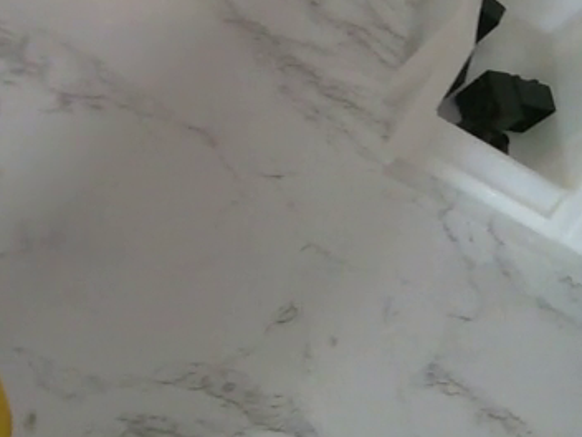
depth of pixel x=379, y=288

Estimated at 33.5 centimeters.

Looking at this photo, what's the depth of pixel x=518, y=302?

Roughly 37.4 centimeters from the viewpoint.

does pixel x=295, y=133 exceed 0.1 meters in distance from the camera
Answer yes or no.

Yes

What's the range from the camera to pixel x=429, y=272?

The depth is 35.3 centimeters.

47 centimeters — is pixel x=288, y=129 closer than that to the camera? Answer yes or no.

Yes

